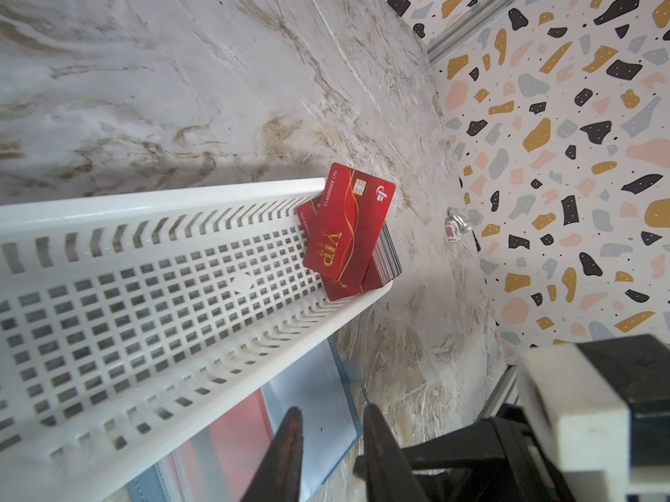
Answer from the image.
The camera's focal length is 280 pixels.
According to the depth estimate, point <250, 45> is 10.5 inches from the camera.
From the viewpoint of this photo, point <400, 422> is 11.7 inches away.
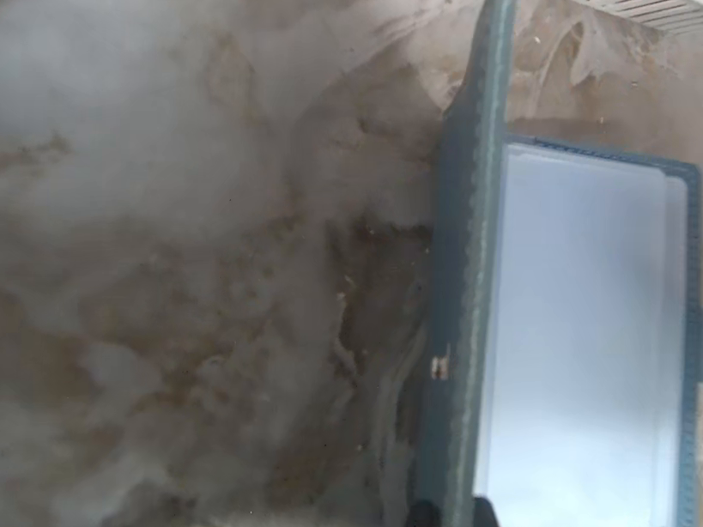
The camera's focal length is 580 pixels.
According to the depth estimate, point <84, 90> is 4.0 inches from the camera.
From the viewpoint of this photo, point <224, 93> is 4.5 inches away.
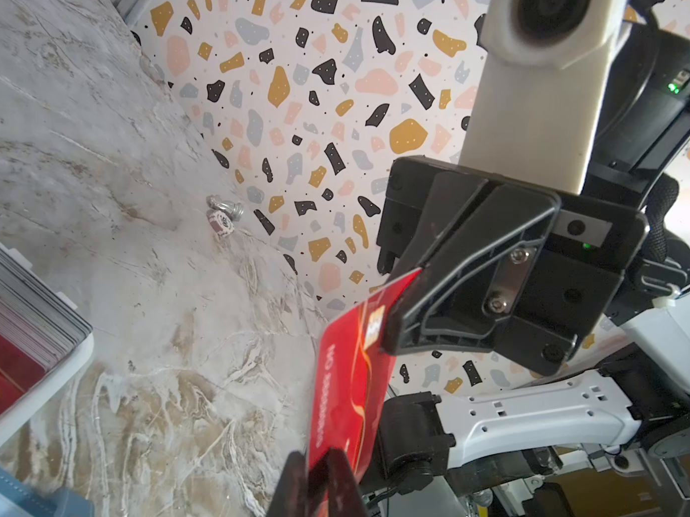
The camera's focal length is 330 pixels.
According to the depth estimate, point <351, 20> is 24.0 inches from the camera.
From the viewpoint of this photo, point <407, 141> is 25.5 inches away.
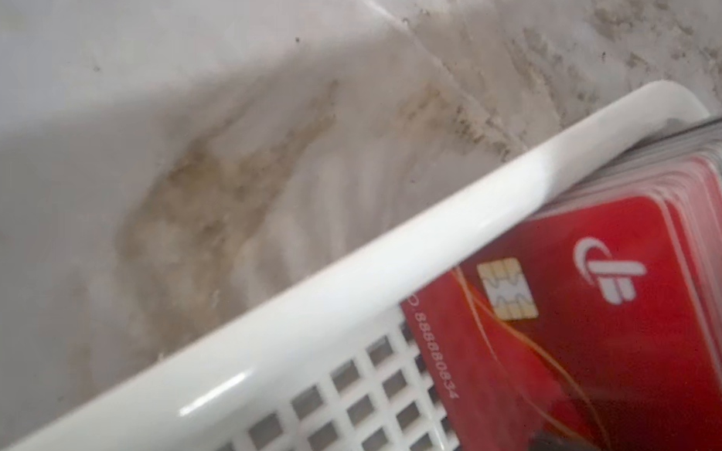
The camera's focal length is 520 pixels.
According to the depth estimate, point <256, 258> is 4.0 inches from the camera.
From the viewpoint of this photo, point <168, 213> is 3.7 inches away.
